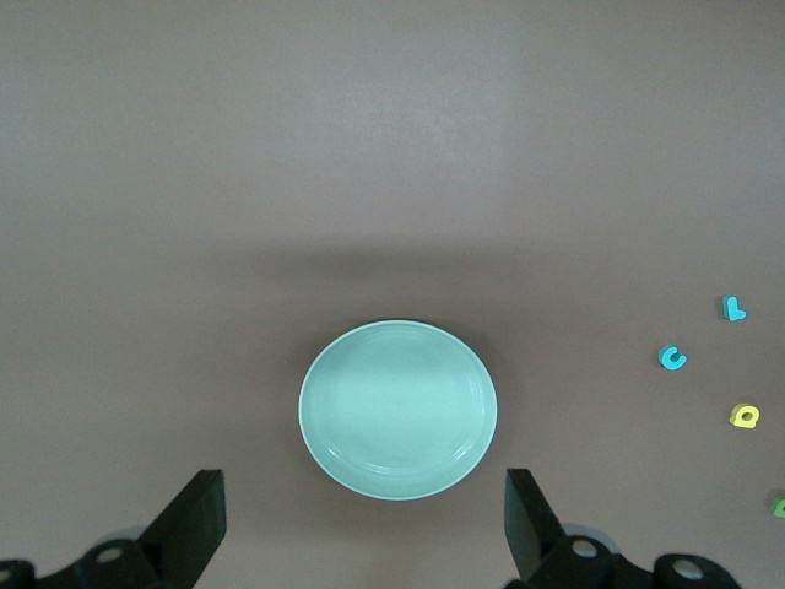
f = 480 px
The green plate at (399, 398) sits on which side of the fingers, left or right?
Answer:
Right, as far as I can tell.
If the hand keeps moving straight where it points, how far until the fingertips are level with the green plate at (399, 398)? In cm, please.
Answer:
Approximately 32.5 centimeters.
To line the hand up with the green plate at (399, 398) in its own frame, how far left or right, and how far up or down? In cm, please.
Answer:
Shift 1.3 centimeters right and 6.9 centimeters down.
